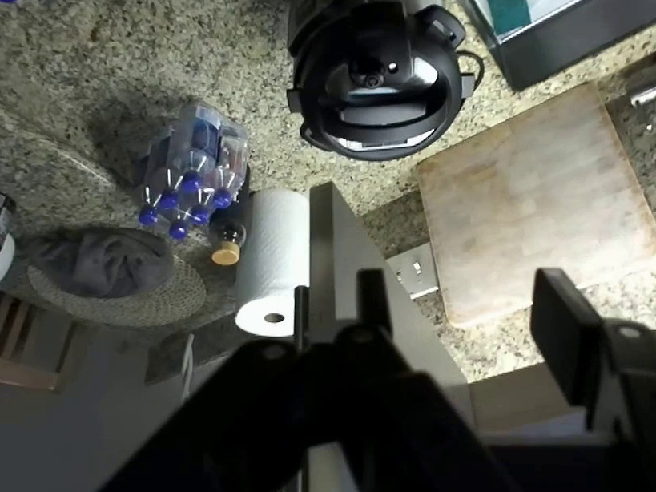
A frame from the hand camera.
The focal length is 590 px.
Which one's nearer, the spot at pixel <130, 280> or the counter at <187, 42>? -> The counter at <187, 42> is closer.
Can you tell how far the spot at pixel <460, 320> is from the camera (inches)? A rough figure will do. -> It's 41 inches away.
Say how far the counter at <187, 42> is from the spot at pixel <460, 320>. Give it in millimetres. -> Around 662 millimetres, point to point.
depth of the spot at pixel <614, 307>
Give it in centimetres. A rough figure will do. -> Maybe 92 centimetres.
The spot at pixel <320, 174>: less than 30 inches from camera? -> No.
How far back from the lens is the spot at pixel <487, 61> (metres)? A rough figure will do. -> Looks like 1.06 metres.
